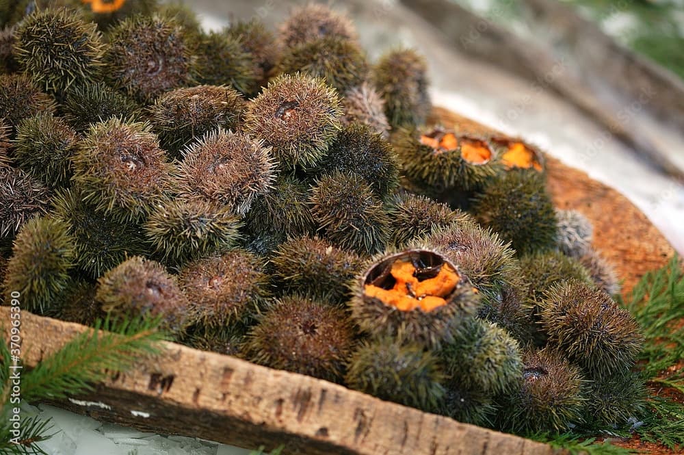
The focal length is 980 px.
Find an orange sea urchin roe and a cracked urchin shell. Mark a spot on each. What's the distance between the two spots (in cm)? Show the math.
Orange sea urchin roe: at (415, 288), depth ≈ 53.7 cm
Cracked urchin shell: at (414, 298), depth ≈ 53.1 cm
Gap in the image plane ≈ 0.5 cm
Depth gap = 53.7 - 53.1 = 0.6 cm
Straight-line distance = √(gap in the image plane² + depth gap²) = √(0.5² + 0.6²) = 0.8 cm
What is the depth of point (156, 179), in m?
0.560
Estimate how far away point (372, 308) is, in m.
0.519
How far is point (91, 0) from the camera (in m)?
0.698
